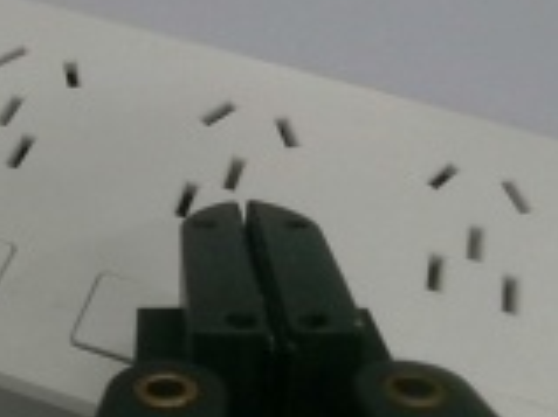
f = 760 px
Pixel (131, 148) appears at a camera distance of 0.138 m.
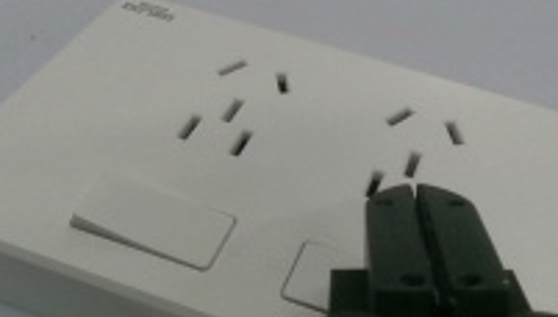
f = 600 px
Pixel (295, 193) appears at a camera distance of 0.128 m.
